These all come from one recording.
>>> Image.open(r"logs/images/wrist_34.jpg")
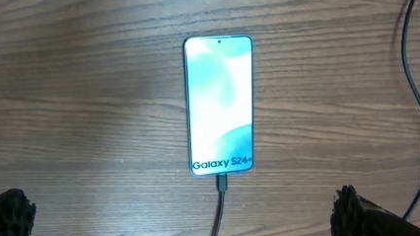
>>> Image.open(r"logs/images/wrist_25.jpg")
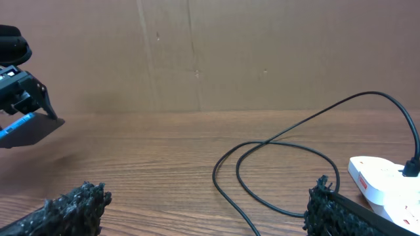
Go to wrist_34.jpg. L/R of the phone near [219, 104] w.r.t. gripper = Right
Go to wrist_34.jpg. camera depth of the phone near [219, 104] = 356 mm
